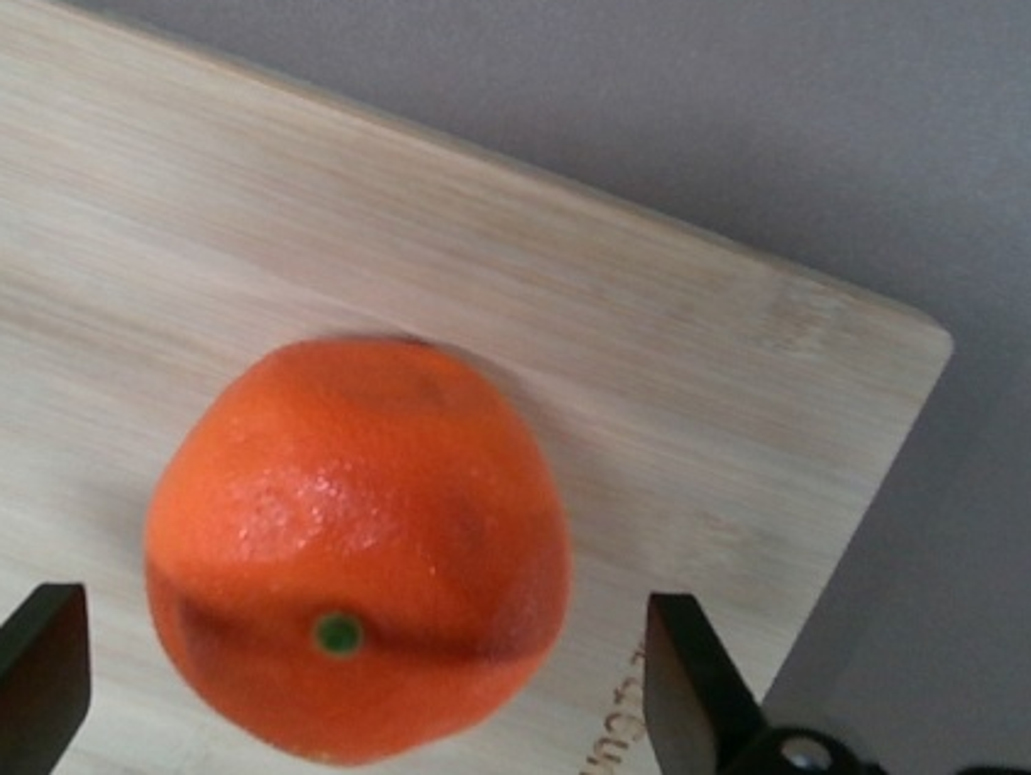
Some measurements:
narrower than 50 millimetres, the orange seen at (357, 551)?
No.
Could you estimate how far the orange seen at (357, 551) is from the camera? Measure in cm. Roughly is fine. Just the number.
15
